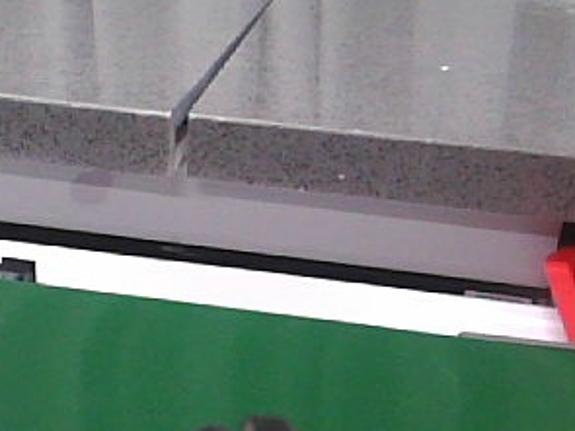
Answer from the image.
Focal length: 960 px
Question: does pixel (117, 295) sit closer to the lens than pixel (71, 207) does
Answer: yes

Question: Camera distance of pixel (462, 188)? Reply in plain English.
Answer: I'd estimate 53.2 cm.

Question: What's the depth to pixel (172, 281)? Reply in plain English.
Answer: About 55.5 cm.

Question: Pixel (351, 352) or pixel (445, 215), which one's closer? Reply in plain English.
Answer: Pixel (351, 352), it seems.

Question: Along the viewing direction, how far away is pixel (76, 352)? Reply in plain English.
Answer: Close to 35.2 cm.

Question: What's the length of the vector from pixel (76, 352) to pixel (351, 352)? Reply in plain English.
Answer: Looks like 10.4 cm.

